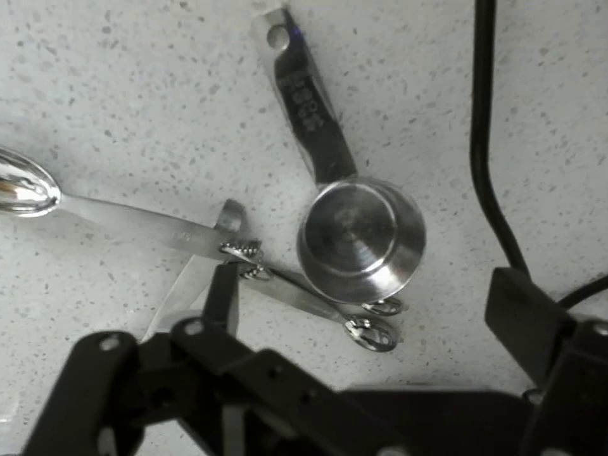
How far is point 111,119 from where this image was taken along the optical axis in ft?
0.603

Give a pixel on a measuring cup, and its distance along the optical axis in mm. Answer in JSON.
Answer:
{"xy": [363, 238], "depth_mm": 227}

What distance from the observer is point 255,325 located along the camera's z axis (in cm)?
26.5

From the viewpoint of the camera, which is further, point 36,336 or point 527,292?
point 36,336

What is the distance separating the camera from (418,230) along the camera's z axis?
8.10 inches

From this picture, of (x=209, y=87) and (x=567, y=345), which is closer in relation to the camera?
(x=567, y=345)

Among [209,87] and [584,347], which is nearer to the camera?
[584,347]

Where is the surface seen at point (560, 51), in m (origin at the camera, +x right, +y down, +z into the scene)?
(0.113, -0.078, 0.213)

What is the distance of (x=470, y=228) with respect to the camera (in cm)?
25.8

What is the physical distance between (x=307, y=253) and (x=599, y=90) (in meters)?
0.158

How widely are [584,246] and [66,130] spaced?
28.5 centimetres

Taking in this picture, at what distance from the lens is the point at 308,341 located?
282 mm

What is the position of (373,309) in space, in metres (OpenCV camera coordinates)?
(0.040, 0.047, 0.270)

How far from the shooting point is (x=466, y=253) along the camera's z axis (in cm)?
26.8

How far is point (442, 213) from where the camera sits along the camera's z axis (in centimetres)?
24.8

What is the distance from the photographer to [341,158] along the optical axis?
191 millimetres

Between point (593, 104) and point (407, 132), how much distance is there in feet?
0.307

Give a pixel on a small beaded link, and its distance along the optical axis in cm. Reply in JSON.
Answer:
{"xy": [243, 247], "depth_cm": 21.5}

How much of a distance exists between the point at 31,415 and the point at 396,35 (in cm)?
28.4
